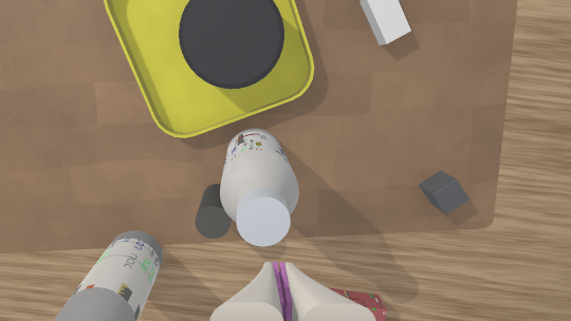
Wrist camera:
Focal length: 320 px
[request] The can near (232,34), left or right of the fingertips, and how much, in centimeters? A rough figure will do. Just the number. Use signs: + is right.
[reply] -3
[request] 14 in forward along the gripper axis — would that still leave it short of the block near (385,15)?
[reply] nope
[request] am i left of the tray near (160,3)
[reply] nope
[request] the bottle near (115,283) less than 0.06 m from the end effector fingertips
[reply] nope
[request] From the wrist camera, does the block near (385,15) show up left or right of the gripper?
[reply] right
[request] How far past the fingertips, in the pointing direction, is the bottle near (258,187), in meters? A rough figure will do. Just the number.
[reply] 0.04
